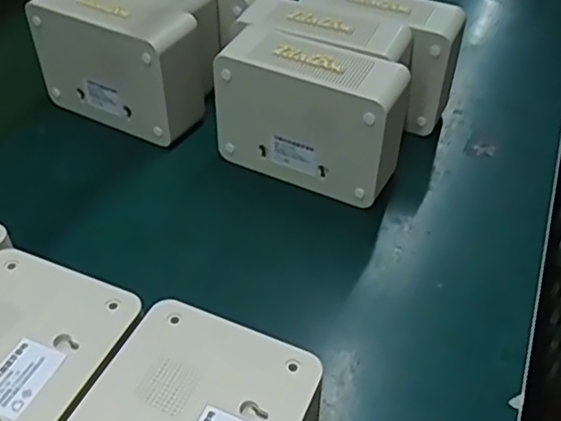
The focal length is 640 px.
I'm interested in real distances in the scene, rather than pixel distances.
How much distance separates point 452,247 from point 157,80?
259 mm

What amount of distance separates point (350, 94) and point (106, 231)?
0.225m

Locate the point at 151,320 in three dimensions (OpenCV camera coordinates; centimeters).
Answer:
(-7.1, 6.1, 35.2)

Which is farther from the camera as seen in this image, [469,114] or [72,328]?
[469,114]

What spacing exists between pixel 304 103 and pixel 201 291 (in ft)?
0.518

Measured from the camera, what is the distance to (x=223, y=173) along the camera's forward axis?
52.9 centimetres

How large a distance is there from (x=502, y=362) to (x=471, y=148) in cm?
21.6

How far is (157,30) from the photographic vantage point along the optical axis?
490mm

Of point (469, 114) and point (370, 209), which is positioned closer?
point (370, 209)

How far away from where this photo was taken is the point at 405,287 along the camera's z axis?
44.1cm

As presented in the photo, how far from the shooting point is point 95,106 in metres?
0.556

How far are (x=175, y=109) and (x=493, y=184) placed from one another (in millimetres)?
270

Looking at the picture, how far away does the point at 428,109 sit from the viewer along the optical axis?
547mm

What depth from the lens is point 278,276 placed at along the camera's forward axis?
17.89 inches

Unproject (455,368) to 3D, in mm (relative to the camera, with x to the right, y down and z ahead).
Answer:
(111, 100, 404)

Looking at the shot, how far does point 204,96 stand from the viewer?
56.3 cm

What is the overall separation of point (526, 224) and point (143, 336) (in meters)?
0.310

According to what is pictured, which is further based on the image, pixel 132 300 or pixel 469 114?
pixel 469 114

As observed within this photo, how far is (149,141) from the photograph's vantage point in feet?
1.794

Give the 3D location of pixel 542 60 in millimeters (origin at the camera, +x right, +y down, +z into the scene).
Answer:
(280, -161, 676)

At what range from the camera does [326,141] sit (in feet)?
1.549

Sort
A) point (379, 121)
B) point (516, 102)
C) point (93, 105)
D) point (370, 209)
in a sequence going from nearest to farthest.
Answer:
point (379, 121) < point (370, 209) < point (93, 105) < point (516, 102)

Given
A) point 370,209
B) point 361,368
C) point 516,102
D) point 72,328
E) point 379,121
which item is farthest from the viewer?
point 516,102
